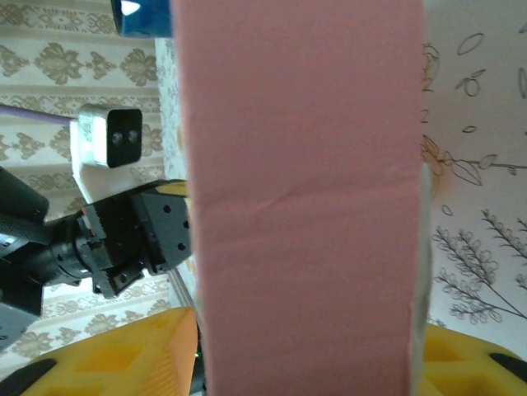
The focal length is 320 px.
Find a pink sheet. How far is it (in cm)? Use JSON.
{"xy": [300, 90], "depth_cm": 4.9}
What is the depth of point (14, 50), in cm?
53.1
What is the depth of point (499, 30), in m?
0.097
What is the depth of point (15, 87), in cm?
54.5
